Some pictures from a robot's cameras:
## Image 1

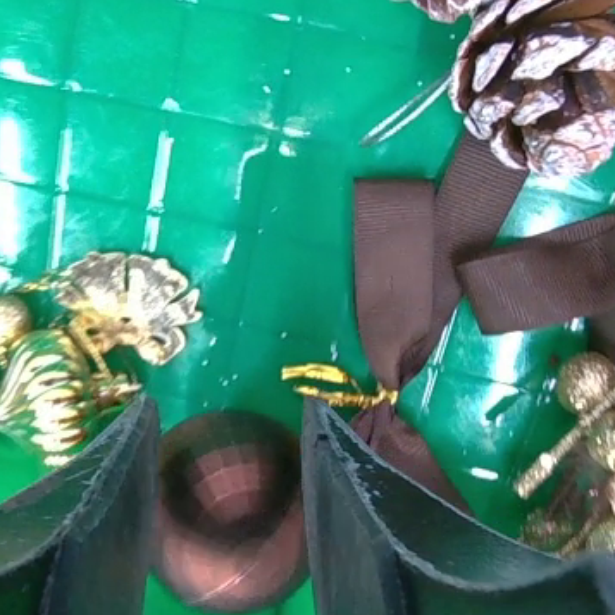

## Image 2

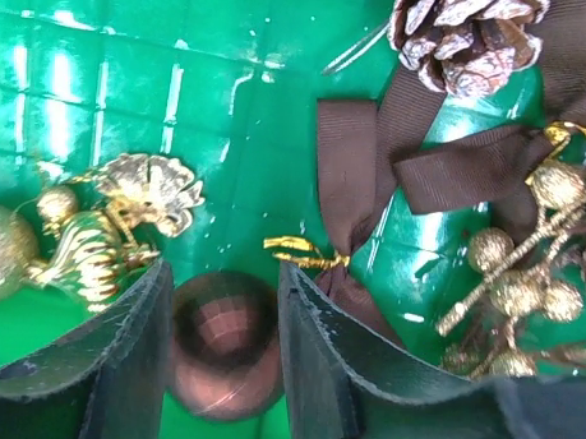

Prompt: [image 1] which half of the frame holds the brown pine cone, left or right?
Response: right

